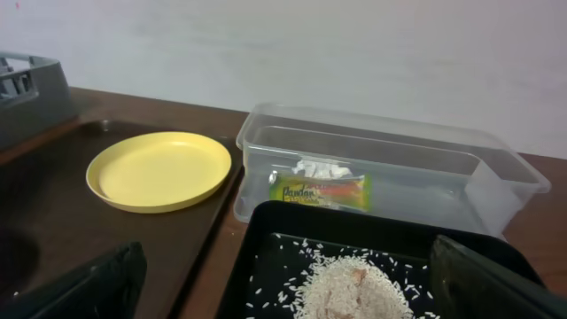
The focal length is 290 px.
Is the black tray at pixel x=349, y=231 right of the gripper or left of it?
Answer: Right.
How far off is the black tray at pixel x=349, y=231 from whoever took this picture?
Answer: Approx. 306 millimetres.
Given the gripper's current pointing direction, how far ahead of the fingertips is the plate at pixel x=162, y=169?
Answer: Approx. 289 millimetres.
The plate at pixel x=162, y=169 sits on which side of the fingers, left or right?
Answer: Left.
